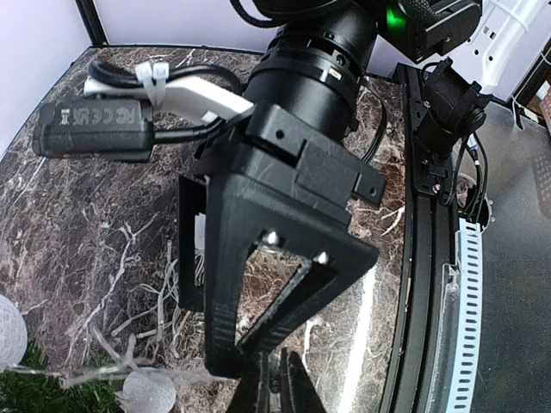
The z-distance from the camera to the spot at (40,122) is 86mm.
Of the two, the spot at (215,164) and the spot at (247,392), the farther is the spot at (215,164).
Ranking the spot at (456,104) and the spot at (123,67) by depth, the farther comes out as the spot at (123,67).
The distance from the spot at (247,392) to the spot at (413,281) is 313mm.
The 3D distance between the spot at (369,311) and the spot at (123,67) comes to 603mm.
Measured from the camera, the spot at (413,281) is 319mm away.
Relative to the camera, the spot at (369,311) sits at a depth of 305mm.
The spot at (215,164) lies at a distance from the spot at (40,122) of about 72mm.
